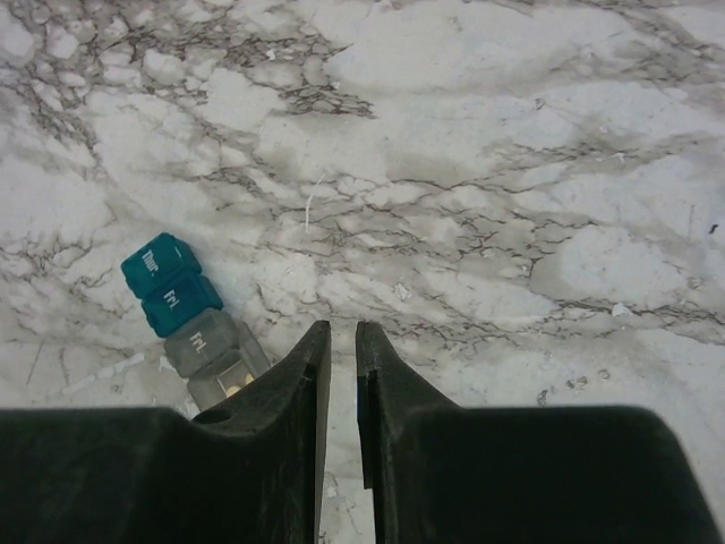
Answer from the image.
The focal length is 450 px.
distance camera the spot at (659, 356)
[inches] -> About 9.5 in from the camera.
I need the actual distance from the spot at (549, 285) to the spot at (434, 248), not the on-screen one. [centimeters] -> Estimated: 6.9 cm.
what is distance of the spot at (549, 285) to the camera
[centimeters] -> It's 25.6 cm away.
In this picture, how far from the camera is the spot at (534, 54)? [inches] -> Depth: 11.1 in.
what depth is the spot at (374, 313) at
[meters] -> Looks like 0.269 m.
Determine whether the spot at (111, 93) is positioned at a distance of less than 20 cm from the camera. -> Nope.
